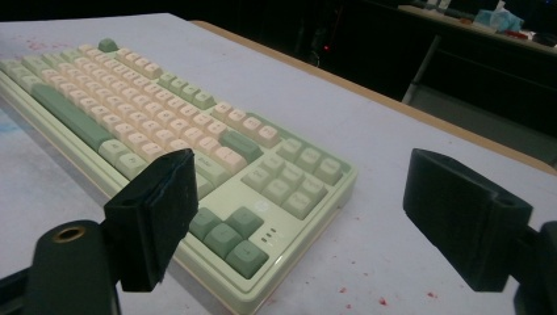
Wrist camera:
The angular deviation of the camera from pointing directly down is 53°.
